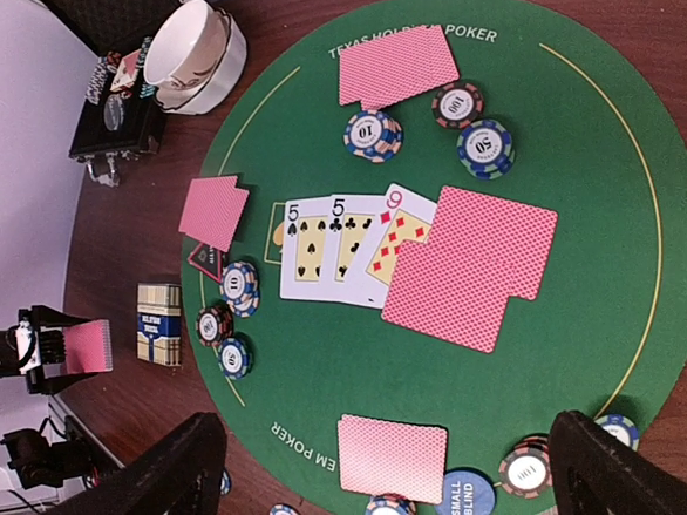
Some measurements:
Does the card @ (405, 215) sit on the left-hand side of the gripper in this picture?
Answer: no
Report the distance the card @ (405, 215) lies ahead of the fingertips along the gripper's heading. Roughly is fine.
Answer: 22cm
